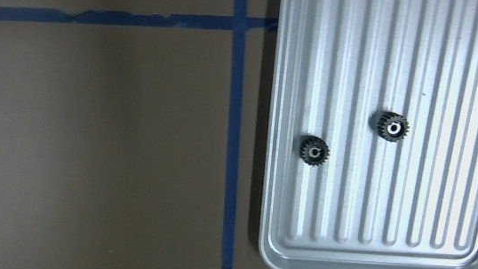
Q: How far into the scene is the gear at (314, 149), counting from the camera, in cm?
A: 31.9 centimetres.
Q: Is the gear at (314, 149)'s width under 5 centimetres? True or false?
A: True.
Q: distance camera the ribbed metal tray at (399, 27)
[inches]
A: 11.9 inches.
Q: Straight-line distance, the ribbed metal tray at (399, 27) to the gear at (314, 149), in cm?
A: 11.0 centimetres.
